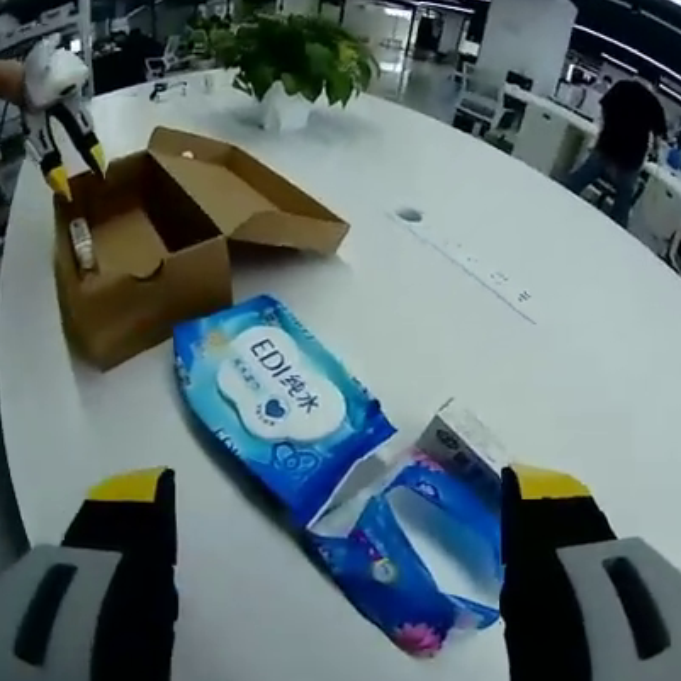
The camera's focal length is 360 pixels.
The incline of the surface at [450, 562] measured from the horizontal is 7 degrees.
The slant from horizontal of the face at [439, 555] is 9 degrees.
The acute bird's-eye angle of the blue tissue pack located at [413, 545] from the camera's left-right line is 49 degrees.
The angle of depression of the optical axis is 51 degrees.
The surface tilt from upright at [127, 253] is 90 degrees.
